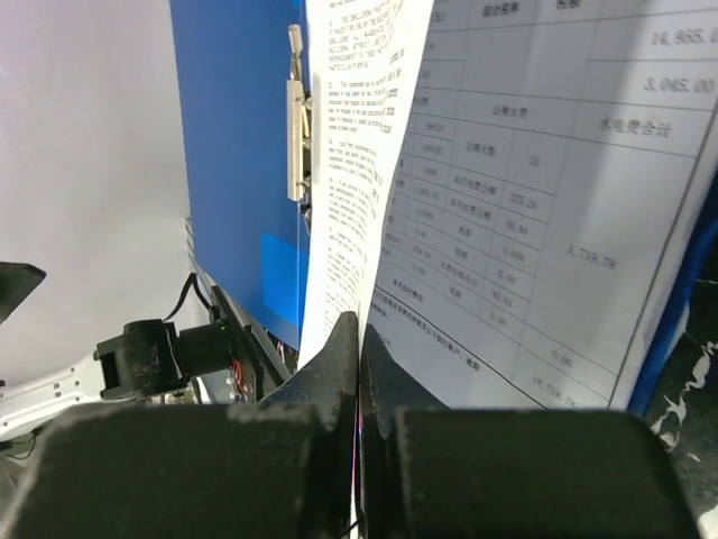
At which pixel can you see the printed table, and how far away, in meters? Format: JSON
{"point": [539, 213], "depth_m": 0.149}
